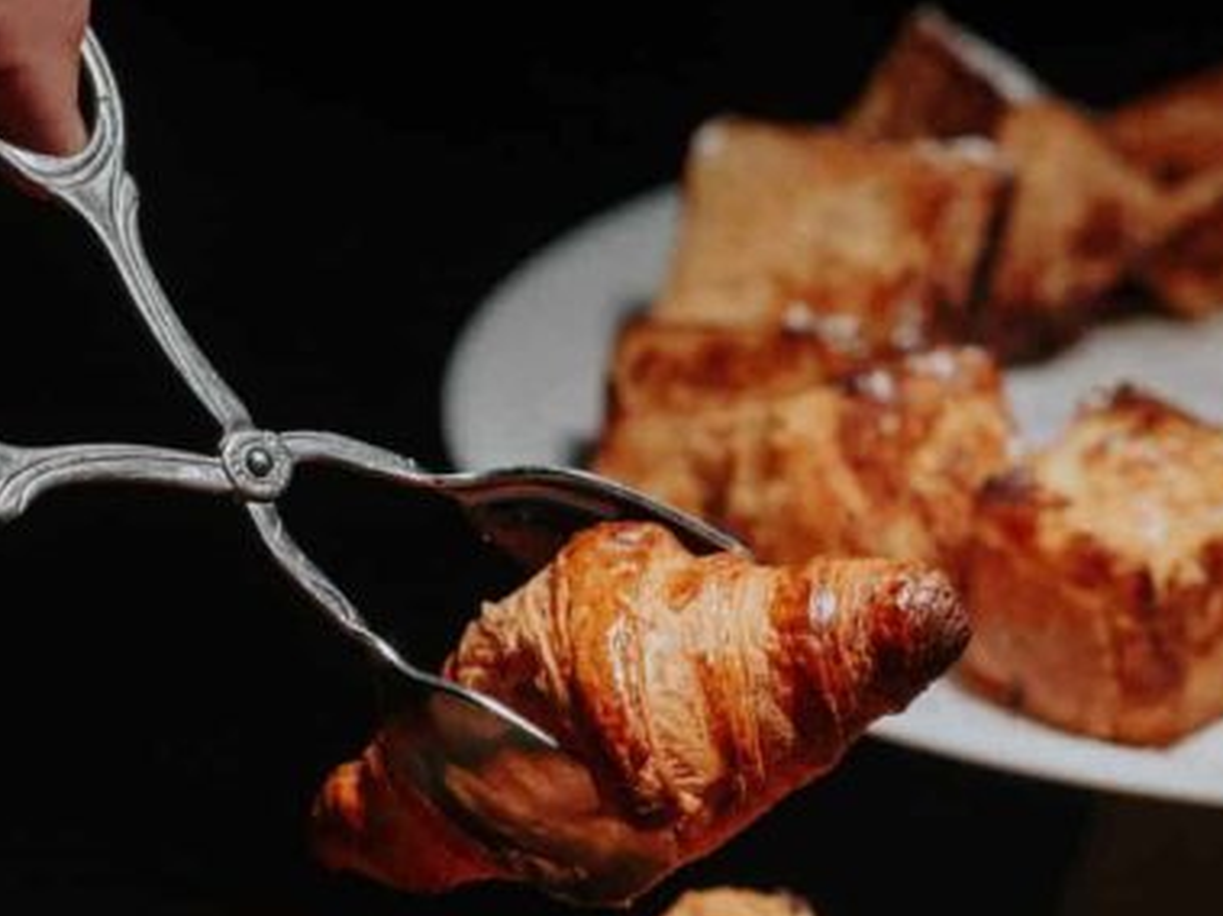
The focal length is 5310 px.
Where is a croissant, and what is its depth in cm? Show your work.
Position in the image: (640, 714)
Edges: (317, 849), (950, 585)
Size in pixels = √((950 − 317)² + (849 − 585)²) = 686 px
True size ≈ 11.4 cm
Depth = focal length × true size / size in pixels = 5310 × 11.4 / 686 = 88.2 cm
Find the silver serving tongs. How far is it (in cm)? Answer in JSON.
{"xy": [279, 456], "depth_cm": 85.5}
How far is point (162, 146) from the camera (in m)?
1.28
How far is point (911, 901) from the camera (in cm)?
134.2
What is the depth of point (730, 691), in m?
0.88
